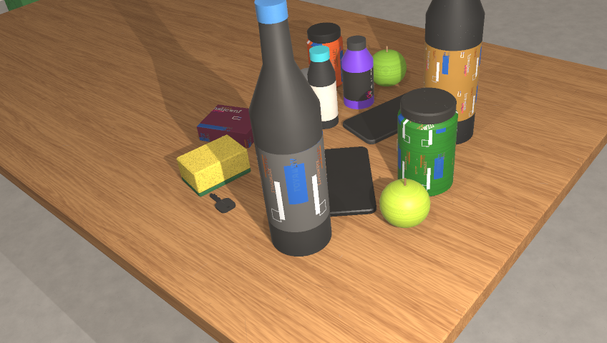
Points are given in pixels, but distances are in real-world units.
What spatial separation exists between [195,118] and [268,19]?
1.530ft

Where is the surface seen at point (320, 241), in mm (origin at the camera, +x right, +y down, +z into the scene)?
(20, 84, 682)

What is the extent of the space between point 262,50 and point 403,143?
0.796 ft

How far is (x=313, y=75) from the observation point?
0.85 meters

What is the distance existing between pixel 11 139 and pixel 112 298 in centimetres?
108.3

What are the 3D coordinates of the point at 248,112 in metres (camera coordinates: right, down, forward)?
(-0.089, -0.095, 0.916)

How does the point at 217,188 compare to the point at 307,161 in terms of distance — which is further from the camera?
the point at 217,188

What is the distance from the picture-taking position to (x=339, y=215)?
2.408 feet

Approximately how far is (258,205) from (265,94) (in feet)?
0.77

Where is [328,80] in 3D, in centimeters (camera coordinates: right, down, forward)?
(3.8, -13.7, 85.7)

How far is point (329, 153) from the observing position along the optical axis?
835 mm

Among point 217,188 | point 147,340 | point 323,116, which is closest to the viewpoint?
point 217,188

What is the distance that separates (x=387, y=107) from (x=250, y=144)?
22.9 cm

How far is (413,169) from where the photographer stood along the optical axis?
0.72 meters

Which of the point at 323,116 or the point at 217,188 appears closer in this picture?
the point at 217,188

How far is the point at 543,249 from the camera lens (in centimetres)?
192.3

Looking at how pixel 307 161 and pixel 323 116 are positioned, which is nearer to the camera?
pixel 307 161

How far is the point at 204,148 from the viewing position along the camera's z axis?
81.9cm

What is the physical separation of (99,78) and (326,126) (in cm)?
51.1

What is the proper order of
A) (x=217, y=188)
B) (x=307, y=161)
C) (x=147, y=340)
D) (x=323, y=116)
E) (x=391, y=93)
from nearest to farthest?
(x=307, y=161) < (x=217, y=188) < (x=323, y=116) < (x=391, y=93) < (x=147, y=340)

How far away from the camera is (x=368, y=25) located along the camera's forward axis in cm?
121.5

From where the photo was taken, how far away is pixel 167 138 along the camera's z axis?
36.49 inches

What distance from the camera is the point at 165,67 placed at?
114.4cm
